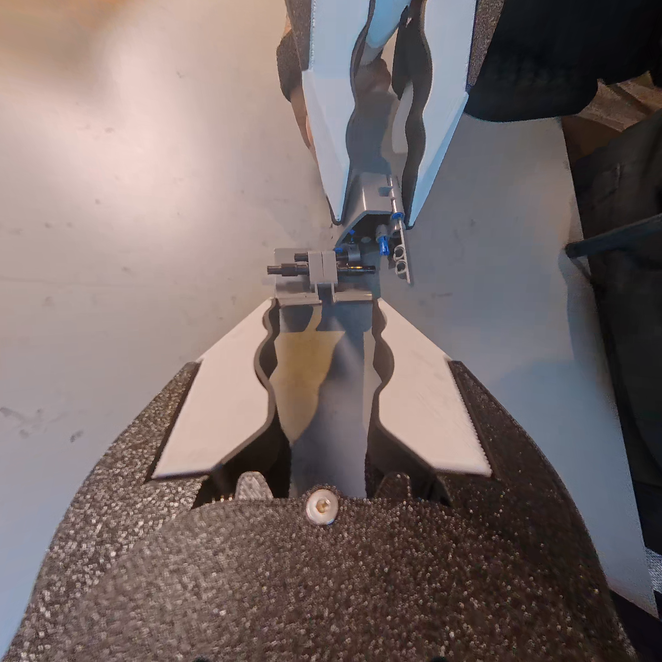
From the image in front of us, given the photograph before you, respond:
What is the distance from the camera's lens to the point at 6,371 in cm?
13.0

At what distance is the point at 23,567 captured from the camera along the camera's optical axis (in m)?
0.112

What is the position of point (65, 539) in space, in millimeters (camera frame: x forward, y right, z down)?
(51, -49, 38)

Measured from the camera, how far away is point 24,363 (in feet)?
0.434

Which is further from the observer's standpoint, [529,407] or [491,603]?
[529,407]

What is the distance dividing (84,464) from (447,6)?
0.259 metres

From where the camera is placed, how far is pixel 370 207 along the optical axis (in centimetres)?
13.7

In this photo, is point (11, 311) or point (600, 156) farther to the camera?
point (600, 156)

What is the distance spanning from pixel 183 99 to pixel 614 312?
1.052 ft

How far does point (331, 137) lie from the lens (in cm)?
13.1

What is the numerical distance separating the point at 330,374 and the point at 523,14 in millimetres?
327

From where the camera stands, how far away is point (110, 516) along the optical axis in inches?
2.13

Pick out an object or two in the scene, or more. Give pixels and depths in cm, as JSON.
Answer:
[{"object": "white table", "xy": [143, 214], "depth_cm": 16.5}, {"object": "dark bag", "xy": [627, 322], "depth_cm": 16.9}]

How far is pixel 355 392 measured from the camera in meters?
0.160

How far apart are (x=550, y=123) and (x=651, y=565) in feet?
1.174

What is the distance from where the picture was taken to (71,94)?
0.581 feet

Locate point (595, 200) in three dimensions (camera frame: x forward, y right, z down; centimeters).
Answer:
(22.6, 21.5, -10.6)
